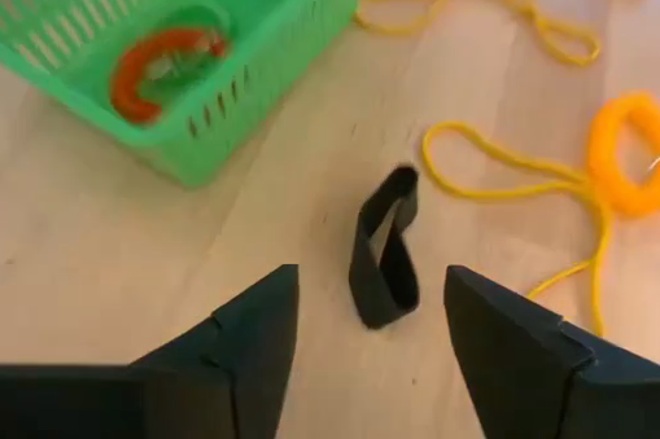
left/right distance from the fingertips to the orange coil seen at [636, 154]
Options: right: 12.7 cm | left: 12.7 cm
right: 12.7 cm
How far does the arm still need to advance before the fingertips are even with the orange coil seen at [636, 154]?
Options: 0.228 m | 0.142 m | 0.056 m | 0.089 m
0.089 m
